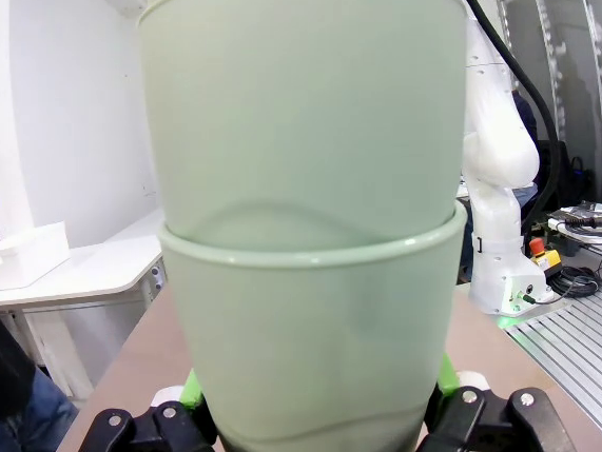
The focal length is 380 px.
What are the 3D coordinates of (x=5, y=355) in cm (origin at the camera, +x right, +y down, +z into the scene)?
(-47.0, 20.6, 45.4)

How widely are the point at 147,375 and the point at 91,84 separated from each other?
256.7cm

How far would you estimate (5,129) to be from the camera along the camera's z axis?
1.433m

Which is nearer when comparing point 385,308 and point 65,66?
point 385,308

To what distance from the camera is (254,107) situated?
64 millimetres

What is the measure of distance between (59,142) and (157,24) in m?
2.307

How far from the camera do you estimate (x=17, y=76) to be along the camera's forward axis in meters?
1.466

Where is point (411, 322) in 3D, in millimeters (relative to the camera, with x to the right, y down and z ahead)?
(25, 22, 81)

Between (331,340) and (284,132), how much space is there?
1.67 inches

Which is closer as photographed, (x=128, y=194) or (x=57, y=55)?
(x=57, y=55)

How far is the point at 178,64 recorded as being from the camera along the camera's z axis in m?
0.066

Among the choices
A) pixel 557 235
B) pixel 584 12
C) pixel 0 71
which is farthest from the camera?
pixel 584 12

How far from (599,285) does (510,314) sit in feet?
1.023

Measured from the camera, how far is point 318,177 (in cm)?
6.7

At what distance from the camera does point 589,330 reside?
2.021 ft

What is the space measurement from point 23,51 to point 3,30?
19.3cm

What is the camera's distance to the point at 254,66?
6.1cm

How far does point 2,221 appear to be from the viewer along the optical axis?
4.933ft

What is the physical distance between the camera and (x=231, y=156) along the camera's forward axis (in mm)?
68

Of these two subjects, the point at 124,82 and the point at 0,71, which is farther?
the point at 124,82

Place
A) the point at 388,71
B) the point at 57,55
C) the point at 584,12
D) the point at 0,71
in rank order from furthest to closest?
1. the point at 584,12
2. the point at 57,55
3. the point at 0,71
4. the point at 388,71

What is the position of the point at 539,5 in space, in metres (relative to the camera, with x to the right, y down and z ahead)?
(2.140, -1.974, 2.541)
